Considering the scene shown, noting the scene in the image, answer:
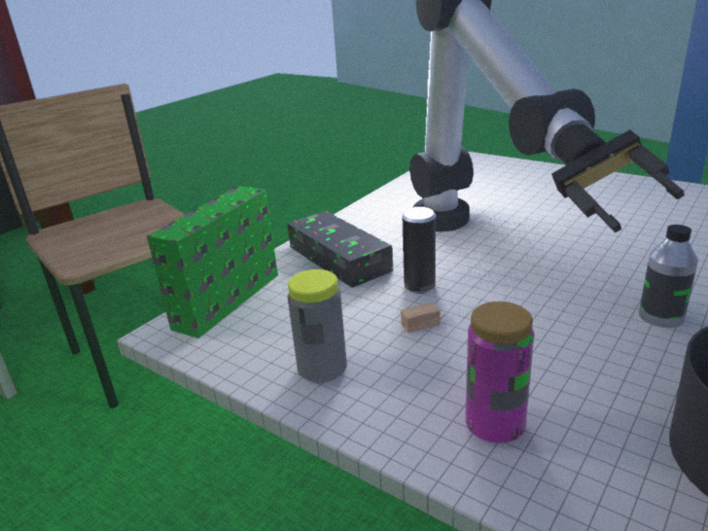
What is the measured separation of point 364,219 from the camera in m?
1.262

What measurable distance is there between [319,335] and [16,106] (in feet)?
4.821

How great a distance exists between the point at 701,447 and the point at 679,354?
236 millimetres

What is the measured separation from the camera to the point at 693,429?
59.4 cm

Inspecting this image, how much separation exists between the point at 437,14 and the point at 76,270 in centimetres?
119.0

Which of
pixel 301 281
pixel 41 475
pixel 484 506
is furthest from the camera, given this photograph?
pixel 41 475

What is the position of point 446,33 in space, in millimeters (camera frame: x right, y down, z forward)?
(156, -389, 1002)

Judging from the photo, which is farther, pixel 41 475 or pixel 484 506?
pixel 41 475

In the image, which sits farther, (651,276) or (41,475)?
(41,475)

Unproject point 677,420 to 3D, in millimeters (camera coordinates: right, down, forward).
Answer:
(344, 165, 632)

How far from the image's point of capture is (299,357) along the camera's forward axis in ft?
2.569

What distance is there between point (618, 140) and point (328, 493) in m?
1.084

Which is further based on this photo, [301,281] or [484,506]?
[301,281]

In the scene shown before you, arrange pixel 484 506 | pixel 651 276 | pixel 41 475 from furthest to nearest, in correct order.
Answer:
pixel 41 475 → pixel 651 276 → pixel 484 506

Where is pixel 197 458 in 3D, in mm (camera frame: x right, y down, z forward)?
(-422, 522, 1616)

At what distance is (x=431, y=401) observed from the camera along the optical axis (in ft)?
2.454

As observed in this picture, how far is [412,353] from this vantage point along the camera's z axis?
2.748 feet

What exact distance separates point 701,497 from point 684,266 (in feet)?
1.070

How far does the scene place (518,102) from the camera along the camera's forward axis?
0.917m

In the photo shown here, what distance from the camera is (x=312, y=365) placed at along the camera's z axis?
77.5 centimetres

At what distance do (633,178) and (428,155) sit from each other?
0.549 meters

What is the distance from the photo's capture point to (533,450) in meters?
0.664

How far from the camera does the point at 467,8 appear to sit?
0.958m
